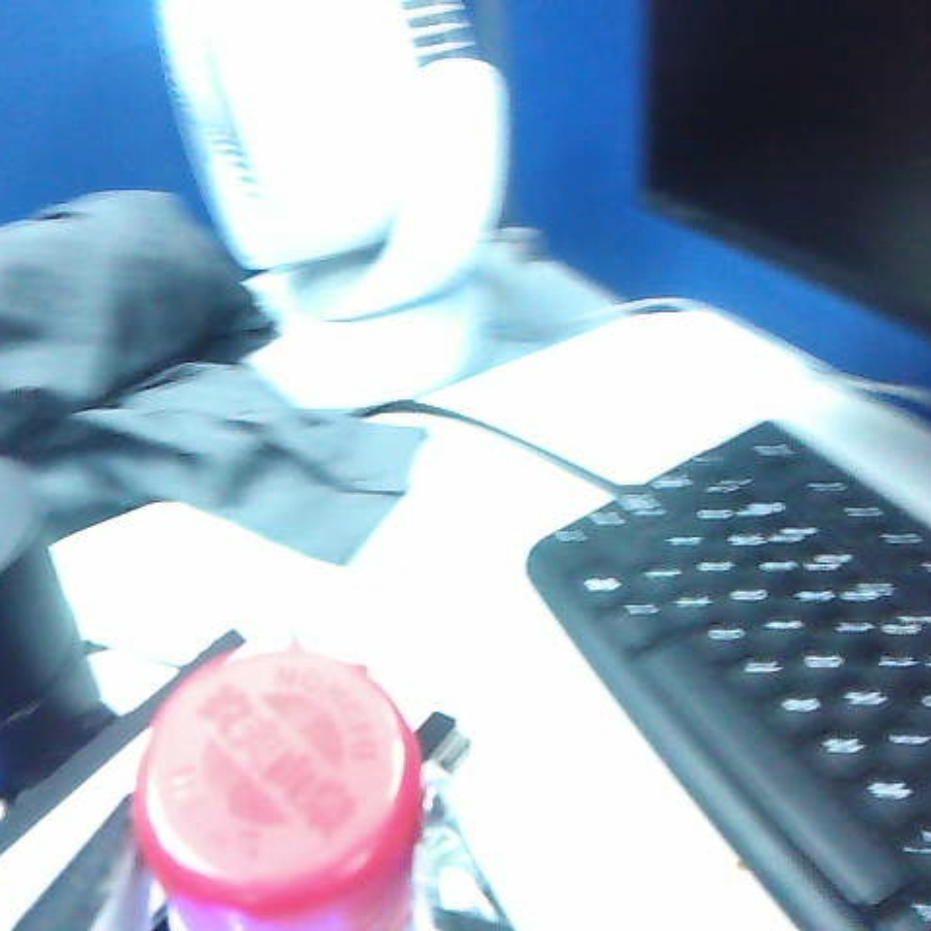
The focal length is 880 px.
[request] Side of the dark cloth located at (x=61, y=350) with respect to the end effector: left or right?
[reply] left
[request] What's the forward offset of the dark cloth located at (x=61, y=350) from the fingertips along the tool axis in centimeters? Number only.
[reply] 38
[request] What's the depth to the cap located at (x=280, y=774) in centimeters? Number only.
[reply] 10
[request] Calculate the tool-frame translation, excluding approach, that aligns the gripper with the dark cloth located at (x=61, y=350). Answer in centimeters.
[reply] left 17 and down 12
